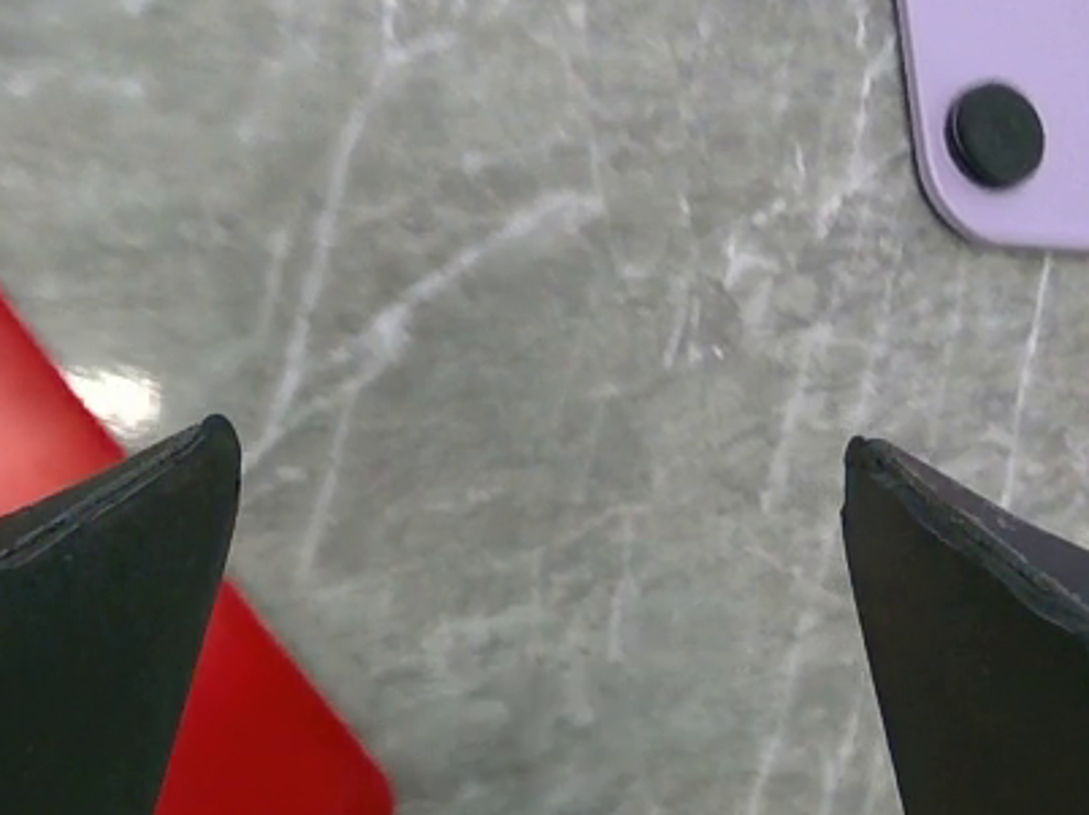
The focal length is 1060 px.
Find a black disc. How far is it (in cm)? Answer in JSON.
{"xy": [995, 134], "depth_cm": 44.0}
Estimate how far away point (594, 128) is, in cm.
38.8
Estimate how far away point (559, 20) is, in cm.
39.1
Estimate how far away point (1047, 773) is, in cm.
8.5
